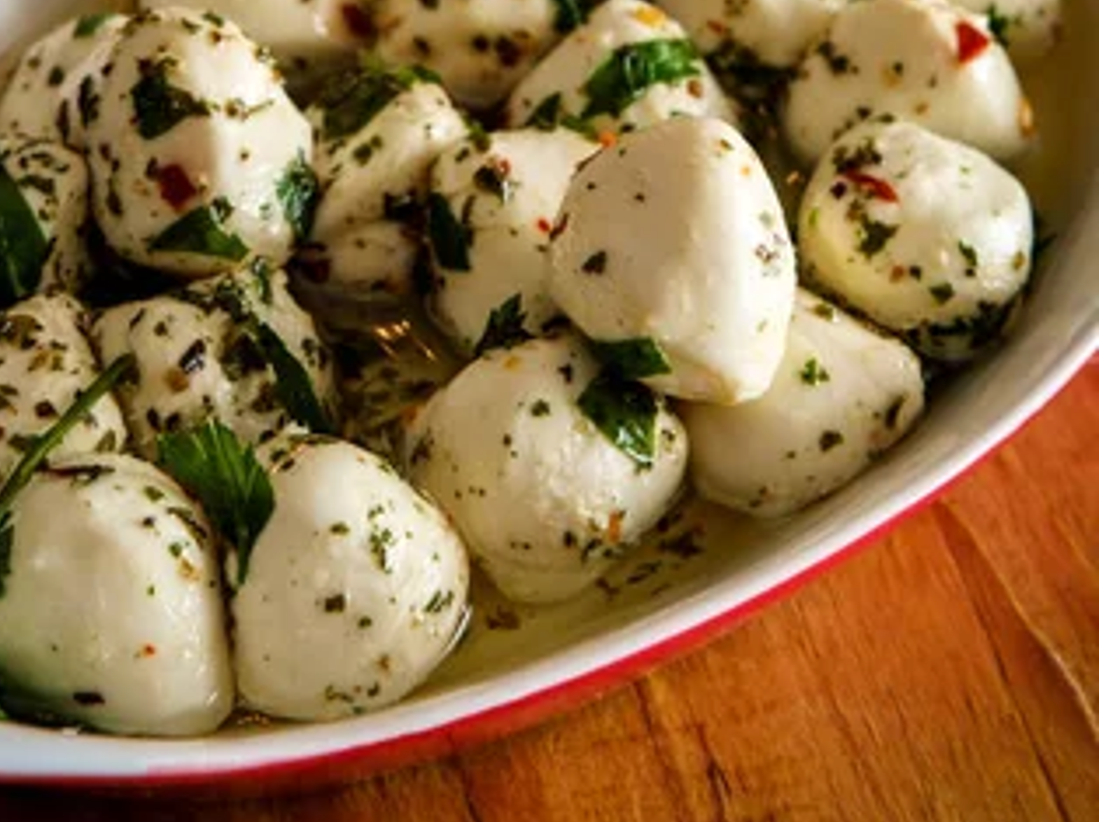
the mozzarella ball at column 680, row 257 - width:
2.3 cm.
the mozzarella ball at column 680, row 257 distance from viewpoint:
34.7 cm.
